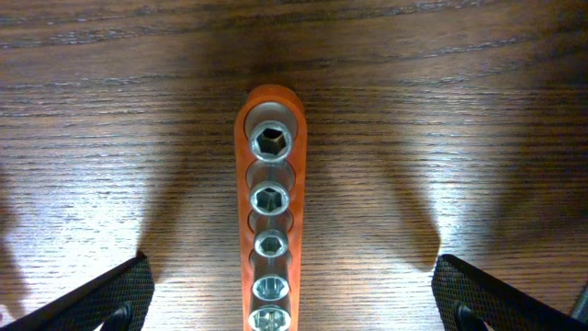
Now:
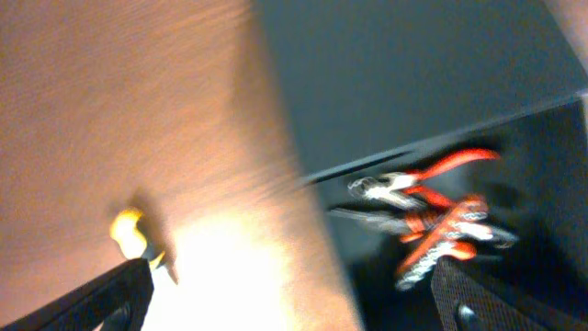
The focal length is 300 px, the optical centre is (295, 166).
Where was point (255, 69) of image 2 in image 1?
out of view
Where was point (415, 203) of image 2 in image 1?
out of view
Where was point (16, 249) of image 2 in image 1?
out of view
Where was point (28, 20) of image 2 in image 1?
out of view
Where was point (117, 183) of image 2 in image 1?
out of view
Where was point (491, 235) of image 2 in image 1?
out of view
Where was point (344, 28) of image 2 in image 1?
out of view
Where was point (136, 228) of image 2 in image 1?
out of view
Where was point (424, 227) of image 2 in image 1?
out of view
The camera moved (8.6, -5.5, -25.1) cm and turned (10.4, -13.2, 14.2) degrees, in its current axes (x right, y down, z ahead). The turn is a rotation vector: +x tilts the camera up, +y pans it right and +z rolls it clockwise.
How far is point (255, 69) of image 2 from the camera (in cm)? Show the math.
Same point in image 1: out of view, so can't triangulate
Estimated depth ≈ 28.4 cm
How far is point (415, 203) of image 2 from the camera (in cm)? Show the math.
Same point in image 1: out of view, so can't triangulate
Estimated depth ≈ 29.1 cm
